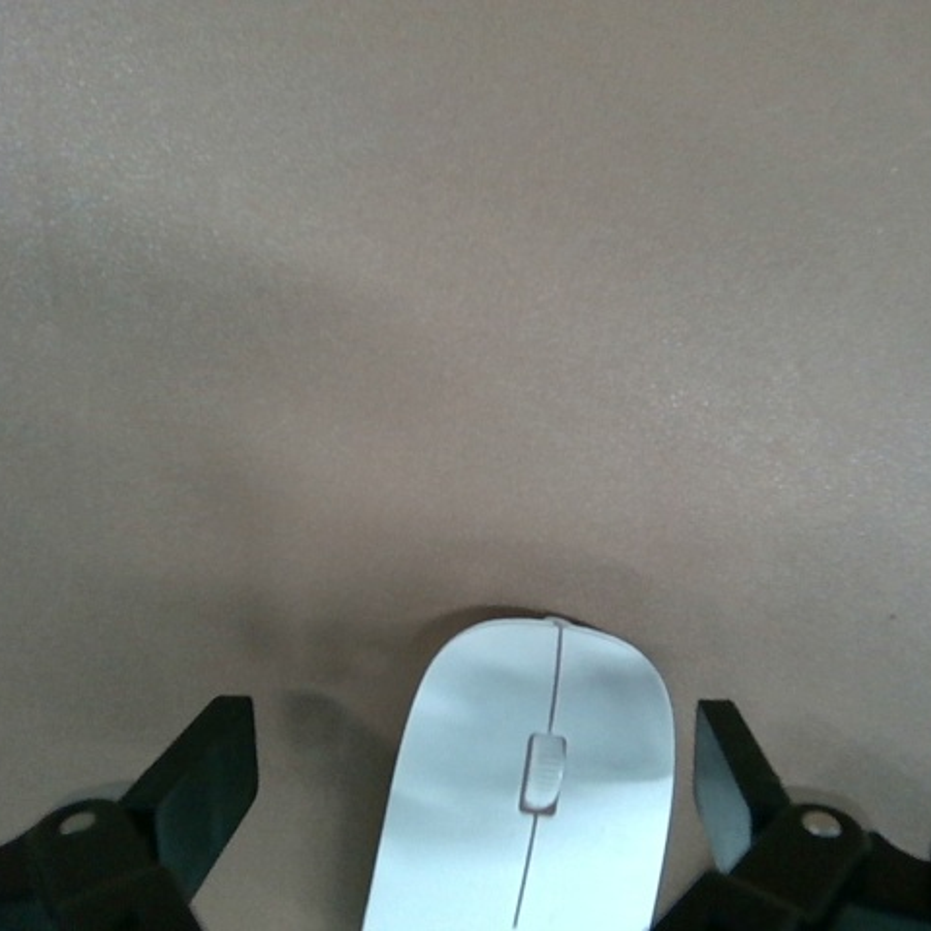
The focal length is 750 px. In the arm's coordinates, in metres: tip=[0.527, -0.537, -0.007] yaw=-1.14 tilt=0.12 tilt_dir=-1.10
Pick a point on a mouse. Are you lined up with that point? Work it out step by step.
Mouse: pixel (528, 809)
Spot straight below the gripper: (476, 758)
Offset right in the picture ≈ 0.008 m
Offset up in the picture ≈ 0.005 m (as if seen from straight overhead; perspective puts the point's pixel below the landing spot)
Picture right, in the arm's axes = (cos(yaw), sin(yaw)) = (cos(-1.14), sin(-1.14)) = (0.418, -0.909)
Picture up, in the arm's axes = (-sin(yaw), cos(yaw)) = (0.909, 0.418)
Move = offset right * picture right + offset up * picture up = 0.008 * (0.418, -0.909) + 0.005 * (0.909, 0.418) = (0.008, -0.005) m
Goal = tip + move = (0.527, -0.537) + (0.008, -0.005) = (0.535, -0.542) m
Distance to move = sqrt(0.008^2 + (-0.005)^2) = 0.009 m
Lined up (within 0.02 m)? 0.009 < 0.02, so yes
